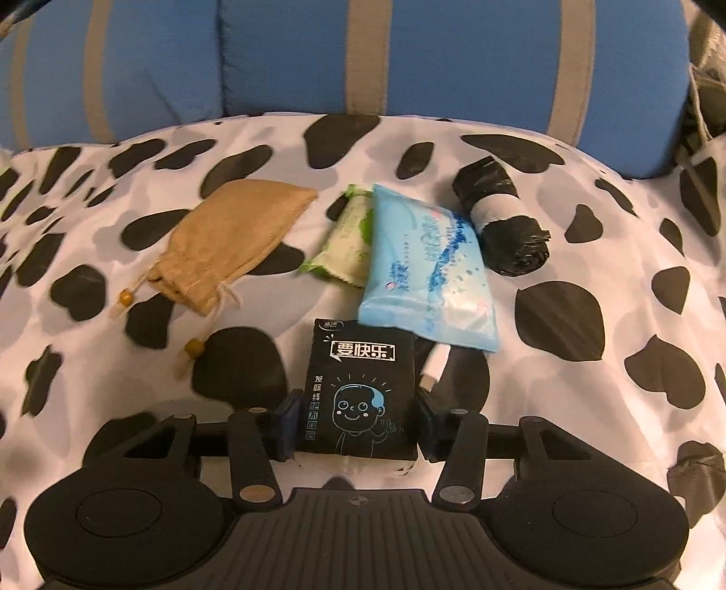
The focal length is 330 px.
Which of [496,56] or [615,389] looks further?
[496,56]

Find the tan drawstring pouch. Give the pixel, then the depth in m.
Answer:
(226, 245), 0.219 m

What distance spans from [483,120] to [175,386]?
0.369 meters

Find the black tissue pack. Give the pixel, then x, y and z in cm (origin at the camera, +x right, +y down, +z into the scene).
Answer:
[363,390], at (0.2, 2.8, 12.7)

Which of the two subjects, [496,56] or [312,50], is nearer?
[496,56]

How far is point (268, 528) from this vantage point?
0.049 m

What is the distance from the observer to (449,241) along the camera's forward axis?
0.205 metres

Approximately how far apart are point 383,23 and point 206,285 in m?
0.304

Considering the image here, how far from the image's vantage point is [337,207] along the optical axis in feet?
0.884

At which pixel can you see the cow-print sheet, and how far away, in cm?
[590, 408], 14.4 cm

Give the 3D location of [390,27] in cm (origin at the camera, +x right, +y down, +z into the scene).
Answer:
(3.2, -28.9, 24.9)

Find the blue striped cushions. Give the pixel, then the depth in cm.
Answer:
[453, 59], 26.1 cm

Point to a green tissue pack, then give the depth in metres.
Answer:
[346, 245], 0.213 metres

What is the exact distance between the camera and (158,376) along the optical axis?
0.579 feet

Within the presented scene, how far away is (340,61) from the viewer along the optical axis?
0.283 meters

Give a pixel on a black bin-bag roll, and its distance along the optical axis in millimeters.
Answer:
[504,223], 206 millimeters

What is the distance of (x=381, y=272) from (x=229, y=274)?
103mm

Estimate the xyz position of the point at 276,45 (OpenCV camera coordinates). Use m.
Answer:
(-0.091, -0.299, 0.280)

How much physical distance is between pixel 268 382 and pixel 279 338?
0.095 ft

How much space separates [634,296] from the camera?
18.7cm

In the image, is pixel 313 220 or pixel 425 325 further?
pixel 313 220

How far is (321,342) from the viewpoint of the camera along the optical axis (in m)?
0.139

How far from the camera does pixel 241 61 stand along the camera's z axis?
0.301 metres
